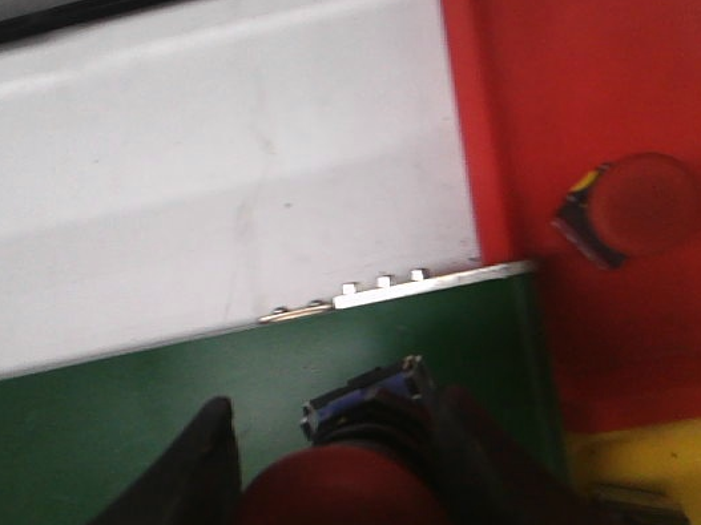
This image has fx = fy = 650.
### How far is it from the red tray at x=597, y=81 over to the point at x=676, y=374?
1. 0.301 metres
2. 0.138 metres
2.

### How far is it from the point at x=391, y=258 over to the point at x=166, y=348?
1. 0.119 metres
2. 0.206 metres
1.

### How far is it from the point at x=232, y=257 over to the point at x=480, y=55?
1. 0.102 metres
2. 0.156 metres
3. 0.363 metres
4. 0.238 metres
2.

### How far is it from the point at x=640, y=51 over to the point at x=104, y=309?
1. 0.121 metres
2. 0.189 metres
3. 0.296 metres
3.

### Report the depth value at the red tray at x=597, y=81.
1. 0.140 metres
2. 0.317 metres
3. 0.211 metres
4. 0.476 metres
2.

### How far back from the lens is the point at x=104, y=309?
1. 0.719 metres
2. 0.346 metres
2.

### What depth does the camera see the point at x=166, y=348 at?
1. 0.527 metres
2. 0.267 metres
2.

### Checking: how far is the point at x=391, y=258 from my camera right now?
1. 0.327 metres
2. 0.219 metres
1.

